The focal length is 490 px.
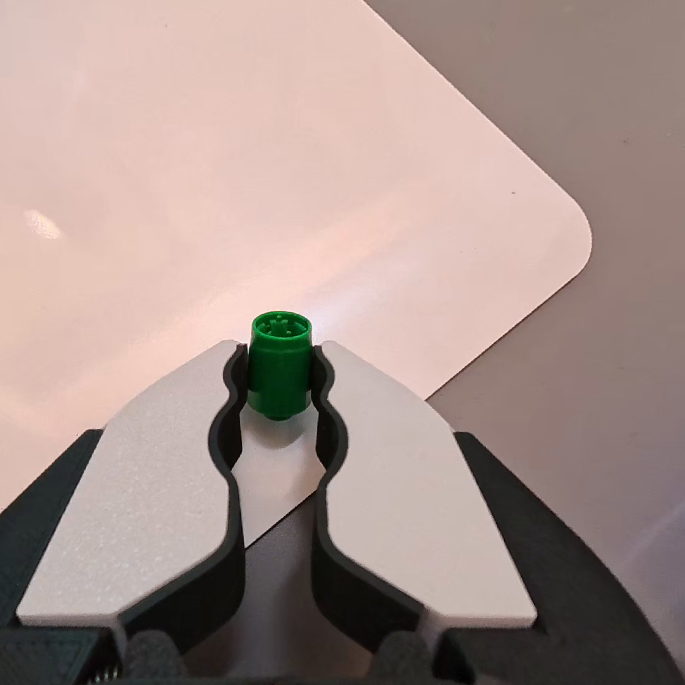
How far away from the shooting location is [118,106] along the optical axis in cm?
17.5

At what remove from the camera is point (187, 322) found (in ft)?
0.497

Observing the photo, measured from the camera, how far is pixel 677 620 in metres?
0.148

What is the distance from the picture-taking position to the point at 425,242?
17.7 centimetres

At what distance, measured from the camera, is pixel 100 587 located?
6.1cm

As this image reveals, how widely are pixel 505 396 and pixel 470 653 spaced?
4.38 inches

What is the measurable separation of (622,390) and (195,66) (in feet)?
0.616

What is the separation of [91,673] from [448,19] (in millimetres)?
246

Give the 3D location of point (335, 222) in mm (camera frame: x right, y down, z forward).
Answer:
(-4, -40, 174)

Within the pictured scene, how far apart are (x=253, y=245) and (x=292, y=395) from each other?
0.062m

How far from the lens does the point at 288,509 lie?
0.449ft

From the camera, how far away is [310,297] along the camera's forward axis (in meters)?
0.162

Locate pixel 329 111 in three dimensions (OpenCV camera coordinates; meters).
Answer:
(-0.007, -0.084, 0.190)

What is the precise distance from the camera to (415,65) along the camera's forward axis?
0.205 meters

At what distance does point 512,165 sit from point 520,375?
0.080 metres

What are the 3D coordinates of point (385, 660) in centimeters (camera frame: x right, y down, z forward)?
(0.5, 3.8, 5.7)

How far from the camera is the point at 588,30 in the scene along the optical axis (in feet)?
0.745
